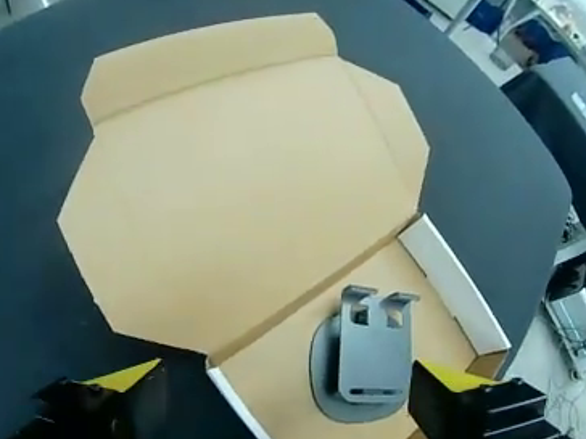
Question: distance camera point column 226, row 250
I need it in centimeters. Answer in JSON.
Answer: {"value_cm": 18.4}

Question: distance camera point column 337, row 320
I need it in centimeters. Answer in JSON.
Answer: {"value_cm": 24.1}

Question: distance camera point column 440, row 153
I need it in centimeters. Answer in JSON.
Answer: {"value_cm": 37.1}

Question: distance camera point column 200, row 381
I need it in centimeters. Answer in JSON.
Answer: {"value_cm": 19.7}

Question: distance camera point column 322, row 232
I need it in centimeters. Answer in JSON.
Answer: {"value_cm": 21.7}

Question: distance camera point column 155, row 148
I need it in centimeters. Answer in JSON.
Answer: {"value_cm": 17.1}

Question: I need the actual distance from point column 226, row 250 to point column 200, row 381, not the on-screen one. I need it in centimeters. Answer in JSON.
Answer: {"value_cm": 9.3}

